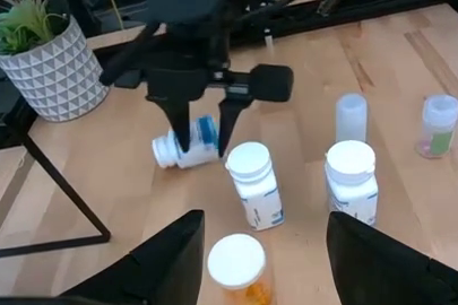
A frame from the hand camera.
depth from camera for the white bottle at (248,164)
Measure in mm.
~328 millimeters.
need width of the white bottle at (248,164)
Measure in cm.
~3.6 centimeters.
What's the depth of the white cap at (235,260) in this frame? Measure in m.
~0.286 meters.
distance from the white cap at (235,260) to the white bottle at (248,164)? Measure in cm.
~8.7 centimeters.
